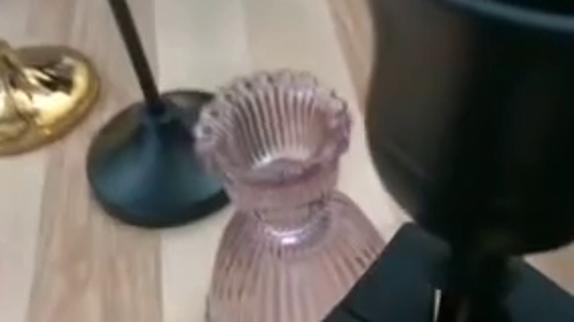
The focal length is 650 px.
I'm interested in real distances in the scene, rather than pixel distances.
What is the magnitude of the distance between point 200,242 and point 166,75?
9.9cm

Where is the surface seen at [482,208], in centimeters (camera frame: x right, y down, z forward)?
(2.0, 0.5, 6.6)

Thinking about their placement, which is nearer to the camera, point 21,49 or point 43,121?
point 43,121

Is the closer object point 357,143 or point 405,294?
point 405,294

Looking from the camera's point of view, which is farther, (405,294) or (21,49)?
(21,49)

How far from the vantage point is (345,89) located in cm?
29.6

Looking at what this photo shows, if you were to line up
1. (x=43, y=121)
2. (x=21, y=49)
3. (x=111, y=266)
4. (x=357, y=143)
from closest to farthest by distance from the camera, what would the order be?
(x=111, y=266) < (x=357, y=143) < (x=43, y=121) < (x=21, y=49)

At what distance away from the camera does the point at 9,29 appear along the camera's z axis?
35.3cm

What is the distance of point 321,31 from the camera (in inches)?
12.82

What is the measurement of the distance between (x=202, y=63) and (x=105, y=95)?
0.150 ft

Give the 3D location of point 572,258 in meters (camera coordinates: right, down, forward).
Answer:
(0.103, 0.035, 0.225)

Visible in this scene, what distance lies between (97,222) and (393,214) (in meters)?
0.113

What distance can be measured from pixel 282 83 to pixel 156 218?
108 mm

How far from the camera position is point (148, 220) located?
0.257 metres

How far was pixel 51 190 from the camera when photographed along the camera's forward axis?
278 millimetres

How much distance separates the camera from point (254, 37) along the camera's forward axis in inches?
12.90

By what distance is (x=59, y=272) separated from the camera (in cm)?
25.1

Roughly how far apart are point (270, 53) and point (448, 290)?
24.4 cm

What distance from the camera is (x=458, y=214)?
6.9cm

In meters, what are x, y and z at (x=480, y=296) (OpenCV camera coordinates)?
(0.024, 0.017, 0.078)

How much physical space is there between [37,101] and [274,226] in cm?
16.6

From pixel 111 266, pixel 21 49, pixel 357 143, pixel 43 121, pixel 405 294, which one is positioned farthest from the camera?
pixel 21 49

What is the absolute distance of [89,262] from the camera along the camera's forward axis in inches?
9.91
